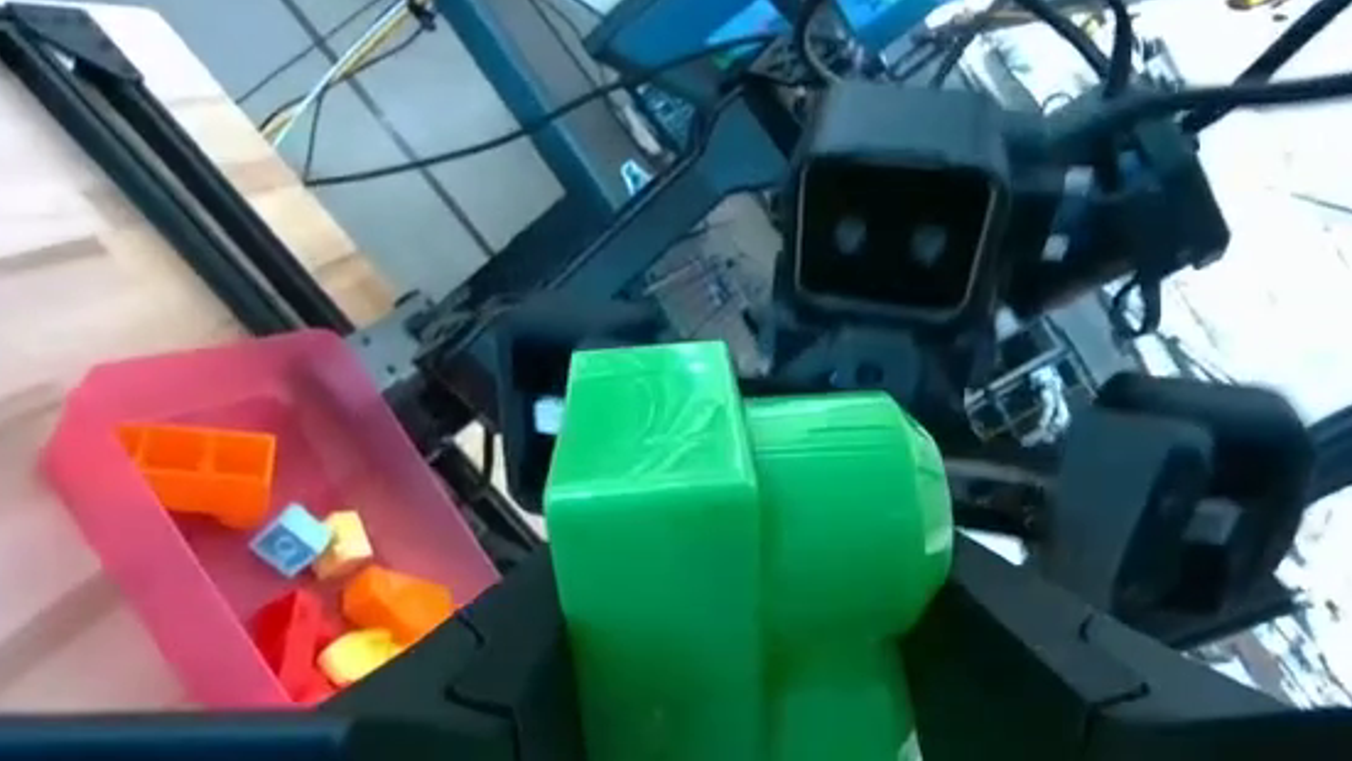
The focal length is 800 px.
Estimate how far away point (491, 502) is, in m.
0.66
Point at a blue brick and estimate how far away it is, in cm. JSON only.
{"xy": [290, 541], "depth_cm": 47.1}
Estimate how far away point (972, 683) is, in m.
0.08
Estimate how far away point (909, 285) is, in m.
0.20
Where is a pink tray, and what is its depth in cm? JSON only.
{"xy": [285, 386], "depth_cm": 55.8}
